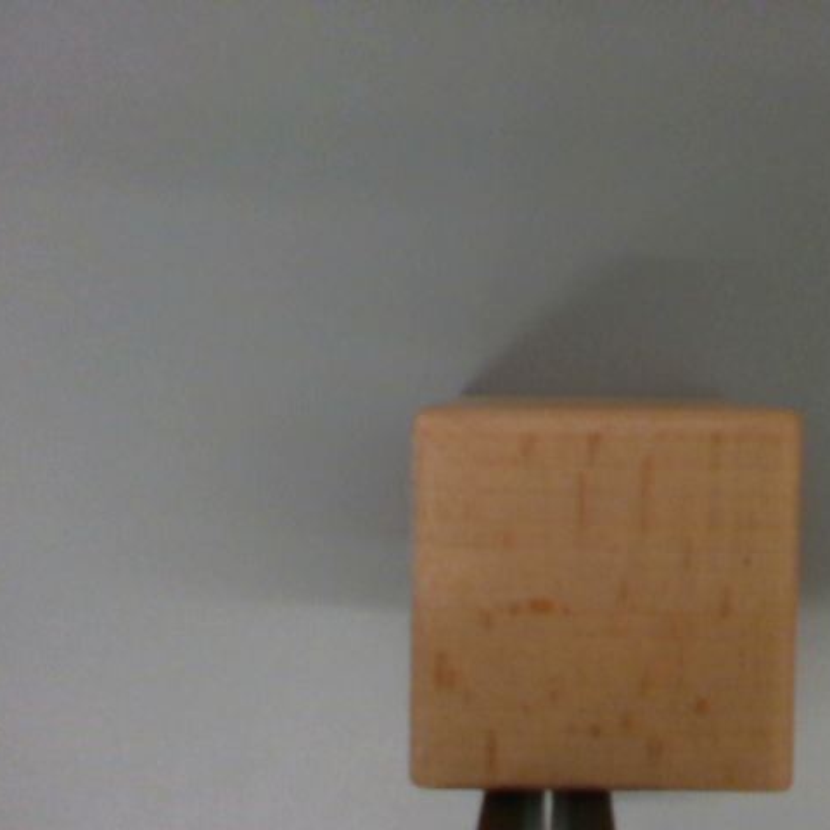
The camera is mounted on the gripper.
[request] Could you estimate how far the light wooden cube is from the camera?
[reply] 0.113 metres
[request] How wide does the hand have to open to take the light wooden cube?
[reply] 0.041 metres
